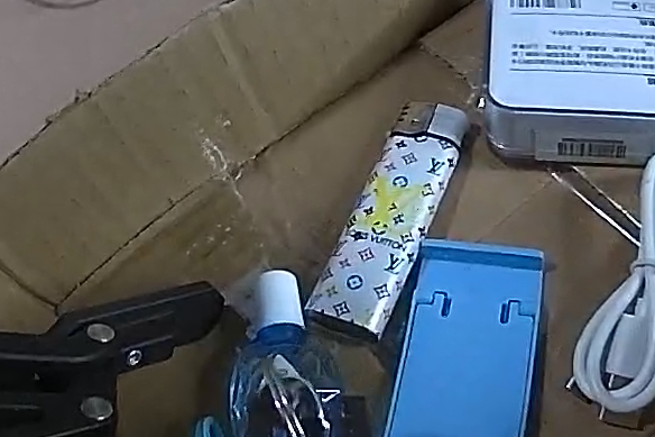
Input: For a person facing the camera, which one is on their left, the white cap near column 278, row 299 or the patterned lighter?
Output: the patterned lighter
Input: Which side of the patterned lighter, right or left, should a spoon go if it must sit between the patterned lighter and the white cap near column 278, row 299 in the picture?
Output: left
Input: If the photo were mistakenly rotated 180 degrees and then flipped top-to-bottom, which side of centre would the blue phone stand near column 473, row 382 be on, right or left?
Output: left
